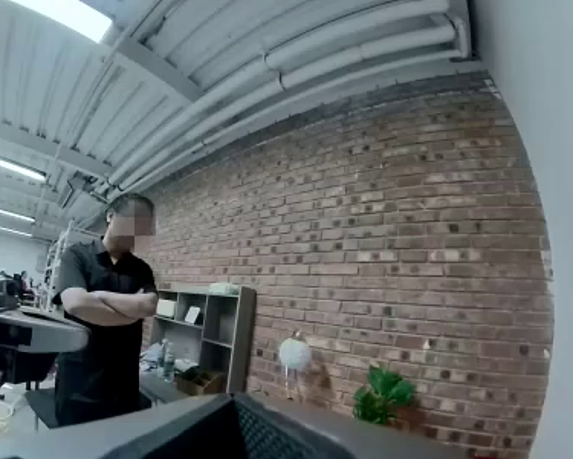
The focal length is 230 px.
<question>Please tell me the depth of the spot at pixel (217, 185) as seen from the camera. Roughly is fine. Reply in plain English.</question>
<answer>1.9 m from the camera.</answer>
<question>How much farther than the spot at pixel (263, 265) is the spot at pixel (129, 97) from the camera? Roughly is fine. Reply in plain English.</question>
<answer>I'd say 0.5 m.</answer>
<question>How far is the spot at pixel (156, 231) from me, looking through this camera? Roughly is fine. Reply in plain English.</question>
<answer>I'd say 2.2 m.</answer>
<question>The spot at pixel (263, 265) and the spot at pixel (217, 185): distance? Roughly is fine. Reply in plain English.</question>
<answer>roughly 0.9 m</answer>
<question>Depth to the spot at pixel (365, 383), please. Roughly is fine. Reply in plain English.</question>
<answer>It's about 0.9 m away.</answer>
